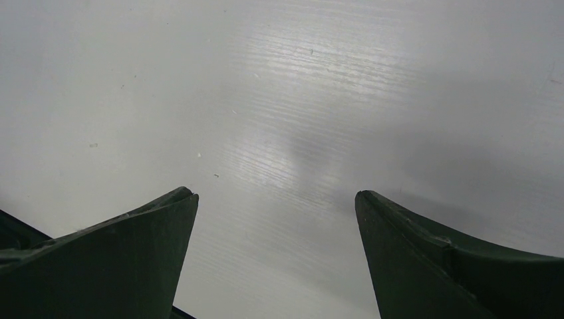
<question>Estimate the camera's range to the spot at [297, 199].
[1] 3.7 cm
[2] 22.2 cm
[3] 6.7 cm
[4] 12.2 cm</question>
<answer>[2] 22.2 cm</answer>
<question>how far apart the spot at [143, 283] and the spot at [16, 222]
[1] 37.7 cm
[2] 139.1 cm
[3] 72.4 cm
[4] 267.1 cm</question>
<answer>[1] 37.7 cm</answer>
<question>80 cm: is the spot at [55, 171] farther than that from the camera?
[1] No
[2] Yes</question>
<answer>[1] No</answer>
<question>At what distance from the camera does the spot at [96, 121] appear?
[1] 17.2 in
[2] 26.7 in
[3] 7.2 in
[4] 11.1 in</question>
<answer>[4] 11.1 in</answer>
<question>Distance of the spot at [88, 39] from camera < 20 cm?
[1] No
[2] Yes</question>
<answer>[1] No</answer>
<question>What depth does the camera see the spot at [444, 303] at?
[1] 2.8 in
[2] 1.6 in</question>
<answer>[1] 2.8 in</answer>
